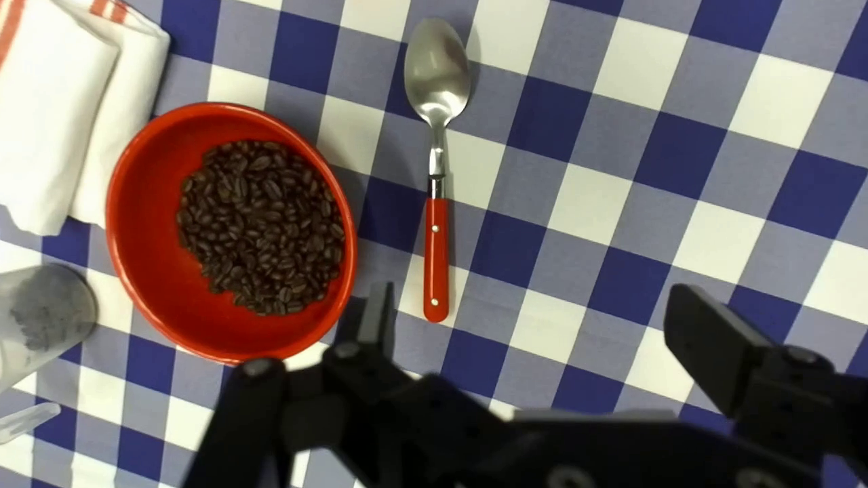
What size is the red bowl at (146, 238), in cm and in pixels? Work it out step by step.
True size ≈ 15.9 cm
Edges: (169, 111), (292, 355)
Apparent size = sqrt((292 - 169)^2 + (355 - 111)^2) = 273 px
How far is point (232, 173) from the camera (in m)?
0.32
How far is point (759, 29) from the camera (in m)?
0.28
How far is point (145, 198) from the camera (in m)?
0.32
